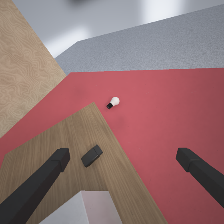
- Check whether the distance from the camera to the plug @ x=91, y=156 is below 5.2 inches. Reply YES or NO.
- NO
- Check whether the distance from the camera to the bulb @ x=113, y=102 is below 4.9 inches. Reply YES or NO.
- NO
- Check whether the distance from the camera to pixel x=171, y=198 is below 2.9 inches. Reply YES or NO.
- NO
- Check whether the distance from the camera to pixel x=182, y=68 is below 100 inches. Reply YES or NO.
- YES
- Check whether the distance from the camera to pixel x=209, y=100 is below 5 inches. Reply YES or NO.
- NO
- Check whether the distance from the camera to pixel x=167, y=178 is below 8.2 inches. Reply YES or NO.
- YES
